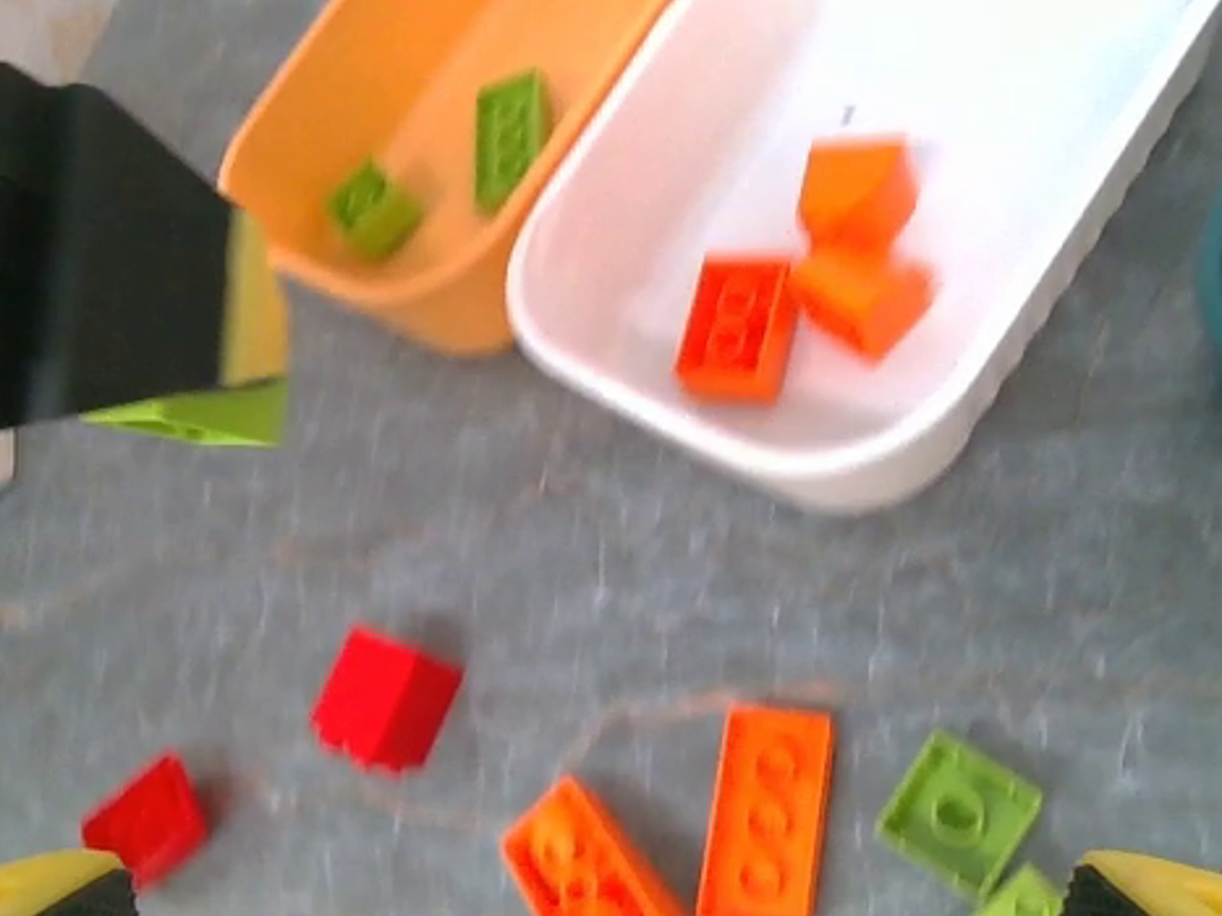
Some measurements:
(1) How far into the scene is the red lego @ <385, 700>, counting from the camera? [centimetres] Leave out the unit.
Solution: 34.3
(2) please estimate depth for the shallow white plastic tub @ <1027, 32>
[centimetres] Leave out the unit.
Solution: 36.9
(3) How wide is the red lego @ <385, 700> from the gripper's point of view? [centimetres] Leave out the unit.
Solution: 4.3
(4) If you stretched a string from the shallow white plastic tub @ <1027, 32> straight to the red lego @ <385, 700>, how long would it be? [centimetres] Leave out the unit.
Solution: 33.0
